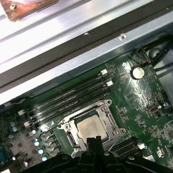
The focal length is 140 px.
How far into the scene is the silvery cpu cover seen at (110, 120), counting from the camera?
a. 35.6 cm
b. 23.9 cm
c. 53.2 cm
b
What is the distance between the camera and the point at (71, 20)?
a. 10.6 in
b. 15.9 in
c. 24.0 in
a
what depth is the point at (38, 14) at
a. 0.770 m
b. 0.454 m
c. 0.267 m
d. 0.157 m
c
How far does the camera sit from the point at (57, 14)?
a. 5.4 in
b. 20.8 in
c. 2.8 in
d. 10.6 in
d
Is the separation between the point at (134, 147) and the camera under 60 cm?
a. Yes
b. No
a
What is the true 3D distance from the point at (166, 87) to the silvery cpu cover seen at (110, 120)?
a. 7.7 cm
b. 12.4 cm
b
